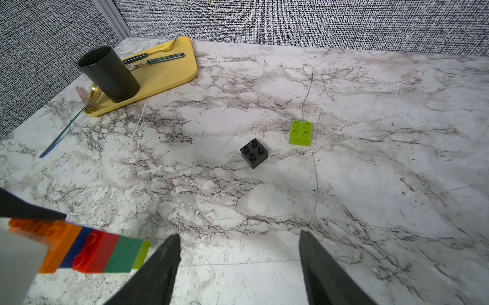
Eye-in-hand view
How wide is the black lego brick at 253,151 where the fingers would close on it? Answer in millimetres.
35 millimetres

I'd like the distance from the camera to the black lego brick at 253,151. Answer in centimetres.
27.2 centimetres

